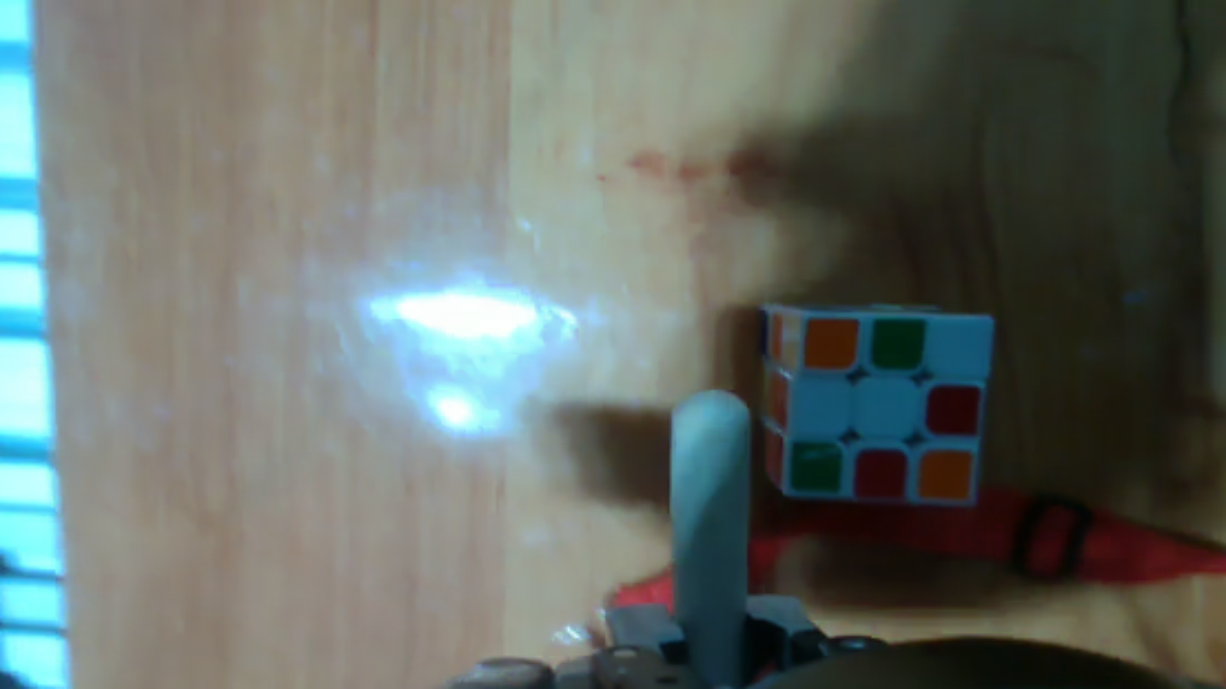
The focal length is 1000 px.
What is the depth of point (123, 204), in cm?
35.2
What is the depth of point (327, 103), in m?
0.343
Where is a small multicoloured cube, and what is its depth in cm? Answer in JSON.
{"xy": [874, 368], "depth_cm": 28.9}
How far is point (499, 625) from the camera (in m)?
0.366
